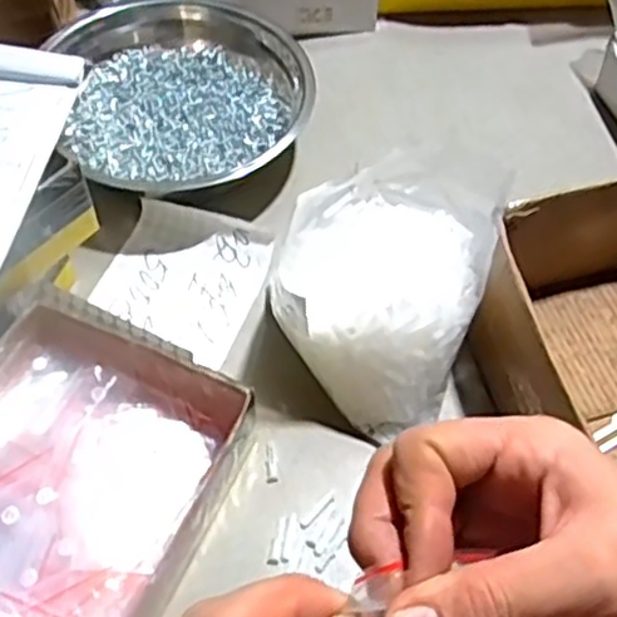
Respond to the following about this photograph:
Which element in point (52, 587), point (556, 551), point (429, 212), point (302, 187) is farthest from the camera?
point (302, 187)

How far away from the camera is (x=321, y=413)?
60.6cm

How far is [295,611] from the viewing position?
232 mm

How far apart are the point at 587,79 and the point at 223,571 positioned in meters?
0.617

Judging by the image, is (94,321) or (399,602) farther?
(94,321)

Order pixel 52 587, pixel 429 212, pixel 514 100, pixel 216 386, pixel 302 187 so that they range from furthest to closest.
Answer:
pixel 514 100, pixel 302 187, pixel 429 212, pixel 216 386, pixel 52 587

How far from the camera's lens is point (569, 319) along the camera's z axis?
653 mm

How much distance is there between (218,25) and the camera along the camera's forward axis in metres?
0.732

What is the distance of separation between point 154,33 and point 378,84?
23.7 cm

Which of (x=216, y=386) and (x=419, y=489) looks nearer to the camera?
(x=419, y=489)

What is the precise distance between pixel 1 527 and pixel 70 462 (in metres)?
0.053

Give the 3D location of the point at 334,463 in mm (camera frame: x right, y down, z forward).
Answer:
(19, 109, 580)

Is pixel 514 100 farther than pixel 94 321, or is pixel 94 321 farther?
pixel 514 100

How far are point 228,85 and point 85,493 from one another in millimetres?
426

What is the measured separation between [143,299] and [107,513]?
197 mm

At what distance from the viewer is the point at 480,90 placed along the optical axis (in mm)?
818

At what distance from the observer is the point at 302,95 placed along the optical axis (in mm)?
726

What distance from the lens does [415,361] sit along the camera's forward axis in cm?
55.8

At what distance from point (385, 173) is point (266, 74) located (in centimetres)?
23.1

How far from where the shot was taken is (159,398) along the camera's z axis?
1.885 ft

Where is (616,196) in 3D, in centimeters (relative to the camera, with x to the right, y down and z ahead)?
(23.5, -8.5, 59.3)

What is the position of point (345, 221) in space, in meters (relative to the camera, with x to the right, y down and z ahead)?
(0.029, -0.068, 0.619)

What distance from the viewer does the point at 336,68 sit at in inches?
32.02
